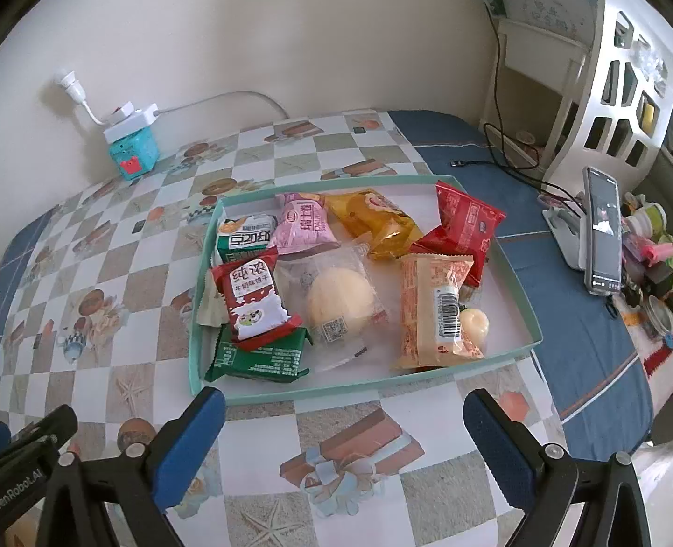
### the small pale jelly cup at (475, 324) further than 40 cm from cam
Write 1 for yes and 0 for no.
0

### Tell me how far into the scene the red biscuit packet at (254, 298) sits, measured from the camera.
Close to 20.1 cm.

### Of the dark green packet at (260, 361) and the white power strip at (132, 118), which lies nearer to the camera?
The dark green packet, by the look of it.

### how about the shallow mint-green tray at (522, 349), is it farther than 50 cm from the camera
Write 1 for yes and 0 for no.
0

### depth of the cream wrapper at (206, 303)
Somewhere near 23.2 cm.

